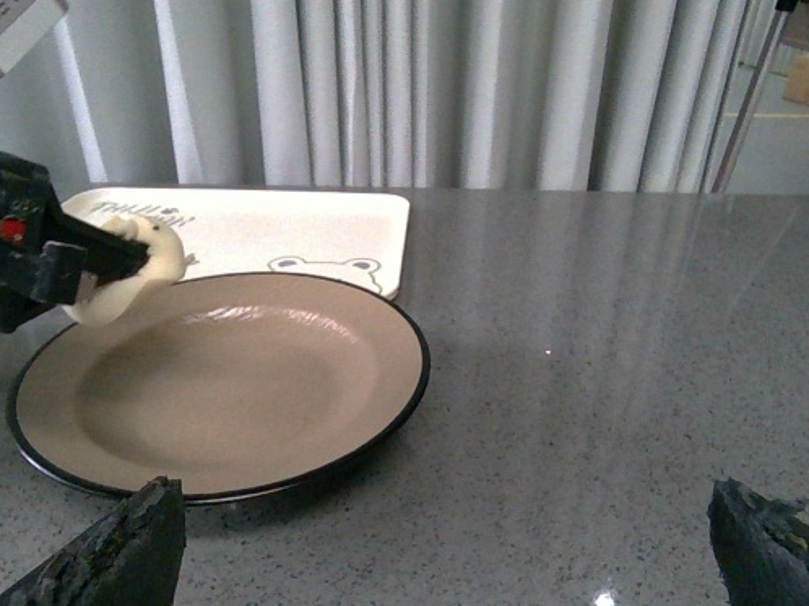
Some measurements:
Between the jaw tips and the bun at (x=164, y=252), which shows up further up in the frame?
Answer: In the frame, the bun at (x=164, y=252) appears further up.
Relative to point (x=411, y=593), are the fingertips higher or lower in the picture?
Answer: In the picture, the fingertips appear higher than point (x=411, y=593).
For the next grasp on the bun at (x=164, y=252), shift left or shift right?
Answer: Left, that's it.
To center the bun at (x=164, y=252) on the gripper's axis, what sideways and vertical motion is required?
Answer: It's 0.127 meters to the left and 0.059 meters down in the gripper's frame.
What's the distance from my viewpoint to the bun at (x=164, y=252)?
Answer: Depth: 0.352 meters.
